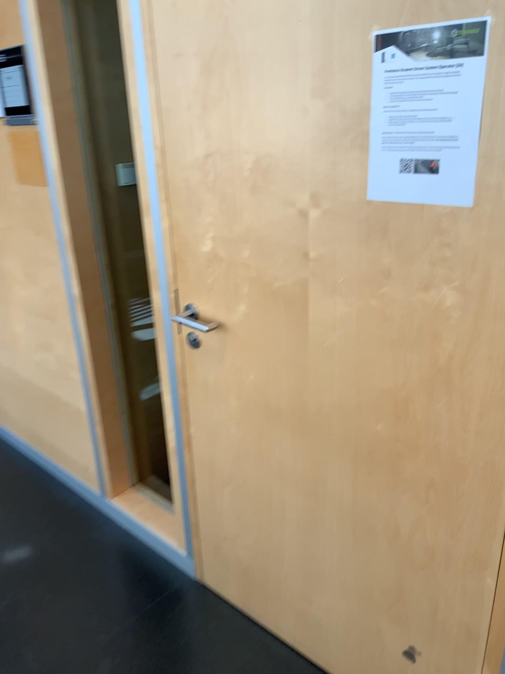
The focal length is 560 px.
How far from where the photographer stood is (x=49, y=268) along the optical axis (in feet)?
7.42

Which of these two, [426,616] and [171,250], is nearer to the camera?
[426,616]

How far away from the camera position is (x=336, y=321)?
127 cm

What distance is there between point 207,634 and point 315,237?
1.34m

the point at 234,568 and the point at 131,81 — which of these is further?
the point at 234,568

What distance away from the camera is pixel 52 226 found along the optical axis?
1.99m

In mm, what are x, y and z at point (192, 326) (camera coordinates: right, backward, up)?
(-174, -1651, 9)

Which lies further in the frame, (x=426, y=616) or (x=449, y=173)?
(x=426, y=616)

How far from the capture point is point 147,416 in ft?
7.87

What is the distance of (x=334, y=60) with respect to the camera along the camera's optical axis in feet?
3.50

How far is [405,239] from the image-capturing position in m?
1.09

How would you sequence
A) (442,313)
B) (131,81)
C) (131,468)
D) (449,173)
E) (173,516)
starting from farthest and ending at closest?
(131,468), (173,516), (131,81), (442,313), (449,173)

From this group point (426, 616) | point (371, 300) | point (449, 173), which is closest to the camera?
point (449, 173)

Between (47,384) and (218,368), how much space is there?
1.24 meters

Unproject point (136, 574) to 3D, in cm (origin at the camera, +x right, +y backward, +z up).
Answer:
(-42, -207, -90)

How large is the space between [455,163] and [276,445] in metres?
0.88

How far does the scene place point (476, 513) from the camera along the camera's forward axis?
116 centimetres

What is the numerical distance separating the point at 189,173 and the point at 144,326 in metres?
0.99

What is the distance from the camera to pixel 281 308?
4.51ft

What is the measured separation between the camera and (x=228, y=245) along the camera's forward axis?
1.44 meters

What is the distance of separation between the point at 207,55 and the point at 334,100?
1.22 feet

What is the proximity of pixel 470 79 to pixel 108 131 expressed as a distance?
4.45 ft

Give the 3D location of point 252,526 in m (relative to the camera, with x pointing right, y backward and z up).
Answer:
(0.00, -1.73, -0.60)
